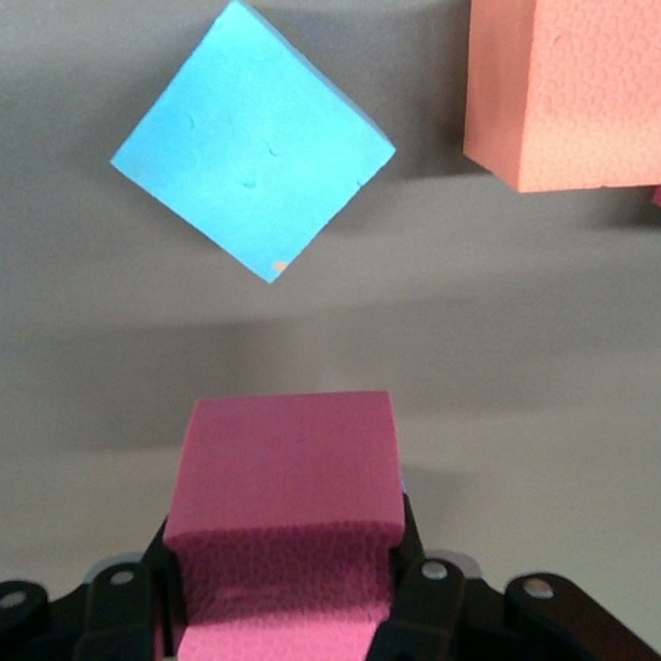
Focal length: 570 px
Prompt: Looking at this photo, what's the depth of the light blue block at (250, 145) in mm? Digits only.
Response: 165

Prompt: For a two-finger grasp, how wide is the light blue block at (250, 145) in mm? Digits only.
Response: 59

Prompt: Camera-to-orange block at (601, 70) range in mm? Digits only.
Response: 157

